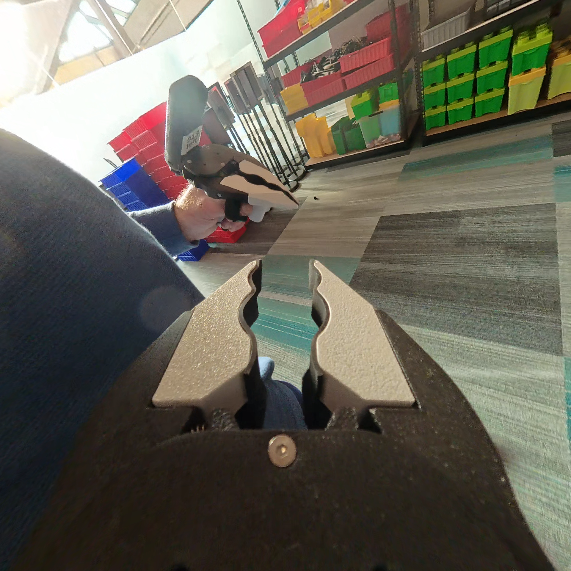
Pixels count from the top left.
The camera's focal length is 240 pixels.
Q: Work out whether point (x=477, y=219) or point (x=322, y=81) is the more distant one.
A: Point (x=322, y=81)
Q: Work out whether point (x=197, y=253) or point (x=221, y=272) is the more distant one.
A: Point (x=197, y=253)
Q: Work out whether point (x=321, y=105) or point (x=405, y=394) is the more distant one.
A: Point (x=321, y=105)
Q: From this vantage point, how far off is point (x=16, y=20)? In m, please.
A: 2.15 meters
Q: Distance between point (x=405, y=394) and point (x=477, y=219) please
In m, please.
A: 1.81 meters
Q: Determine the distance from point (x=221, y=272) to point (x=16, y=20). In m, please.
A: 2.88 meters
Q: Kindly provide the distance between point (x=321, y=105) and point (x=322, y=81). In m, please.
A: 0.20 meters
